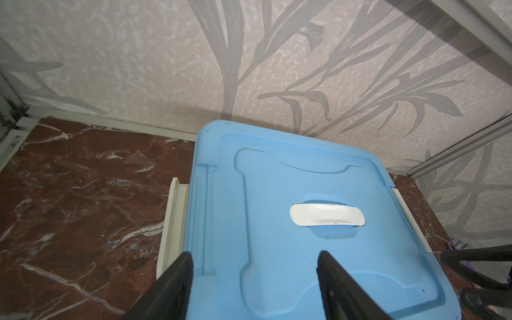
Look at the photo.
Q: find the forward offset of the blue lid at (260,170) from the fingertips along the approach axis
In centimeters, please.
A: About 13.0cm
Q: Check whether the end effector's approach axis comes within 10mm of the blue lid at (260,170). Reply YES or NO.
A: NO
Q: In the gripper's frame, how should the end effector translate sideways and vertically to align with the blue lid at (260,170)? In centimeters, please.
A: Right by 0.9cm; down by 2.3cm
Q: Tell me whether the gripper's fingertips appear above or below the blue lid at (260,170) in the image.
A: Below
